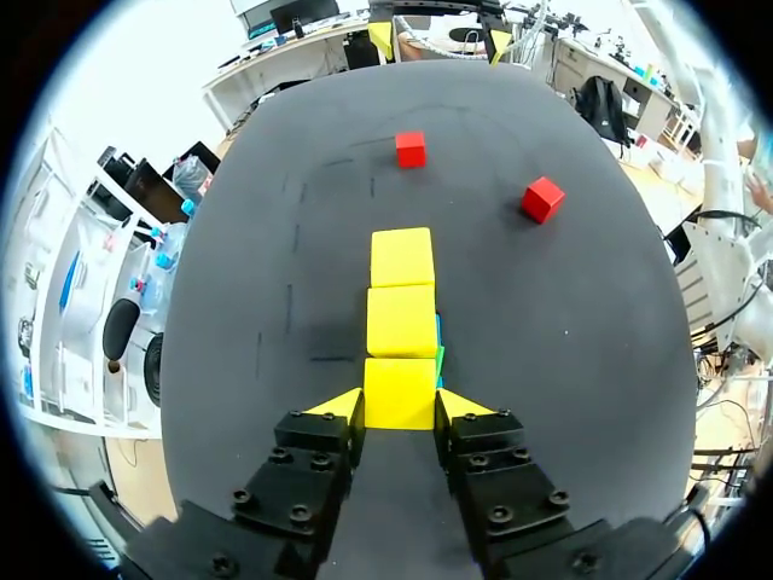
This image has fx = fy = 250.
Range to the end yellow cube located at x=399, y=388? The camera is 9.7 centimeters from the end yellow cube located at x=399, y=388.
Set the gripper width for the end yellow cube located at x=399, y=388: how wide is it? Roughly 2.9 centimeters.
